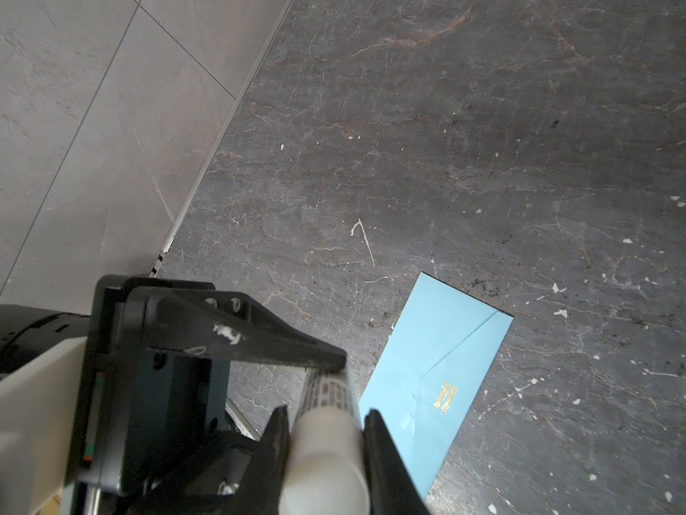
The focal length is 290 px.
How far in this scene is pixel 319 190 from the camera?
457 millimetres

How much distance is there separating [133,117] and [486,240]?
61.2 centimetres

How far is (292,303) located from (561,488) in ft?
1.17

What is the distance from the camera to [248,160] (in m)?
0.53

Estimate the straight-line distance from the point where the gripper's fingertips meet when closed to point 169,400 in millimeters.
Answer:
79

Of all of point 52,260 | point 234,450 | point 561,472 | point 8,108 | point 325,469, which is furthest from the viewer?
point 52,260

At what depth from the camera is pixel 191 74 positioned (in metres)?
0.55

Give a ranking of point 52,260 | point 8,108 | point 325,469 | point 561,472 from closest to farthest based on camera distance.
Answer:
1. point 325,469
2. point 561,472
3. point 8,108
4. point 52,260

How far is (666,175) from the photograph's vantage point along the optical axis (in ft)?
0.99

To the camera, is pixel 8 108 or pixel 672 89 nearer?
pixel 672 89

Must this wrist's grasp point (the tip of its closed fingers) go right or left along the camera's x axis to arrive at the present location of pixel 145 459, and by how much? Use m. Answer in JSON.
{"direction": "left", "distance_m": 0.076}

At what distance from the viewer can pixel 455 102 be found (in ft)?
1.30

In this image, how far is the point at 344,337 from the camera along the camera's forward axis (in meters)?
0.40

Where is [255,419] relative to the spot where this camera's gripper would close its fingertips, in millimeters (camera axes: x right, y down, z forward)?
(-128, 179, 336)

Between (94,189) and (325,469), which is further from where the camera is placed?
(94,189)

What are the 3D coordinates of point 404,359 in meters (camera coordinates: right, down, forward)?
(0.075, 0.119, 0.362)

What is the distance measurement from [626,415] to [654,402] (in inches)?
0.98

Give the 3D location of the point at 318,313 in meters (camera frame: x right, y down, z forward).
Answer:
(-0.038, 0.077, 0.421)

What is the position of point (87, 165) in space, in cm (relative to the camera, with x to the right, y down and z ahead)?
(-44.9, -15.1, 48.3)

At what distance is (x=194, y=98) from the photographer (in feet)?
1.87

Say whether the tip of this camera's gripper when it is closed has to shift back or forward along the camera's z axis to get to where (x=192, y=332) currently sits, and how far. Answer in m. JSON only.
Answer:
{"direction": "forward", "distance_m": 0.017}

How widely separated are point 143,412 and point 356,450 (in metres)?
0.10

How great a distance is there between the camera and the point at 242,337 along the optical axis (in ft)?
0.37

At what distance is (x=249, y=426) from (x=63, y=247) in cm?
46.4

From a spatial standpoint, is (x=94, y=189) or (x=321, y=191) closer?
(x=321, y=191)

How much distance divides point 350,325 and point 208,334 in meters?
0.30

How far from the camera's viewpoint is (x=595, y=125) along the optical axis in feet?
1.09
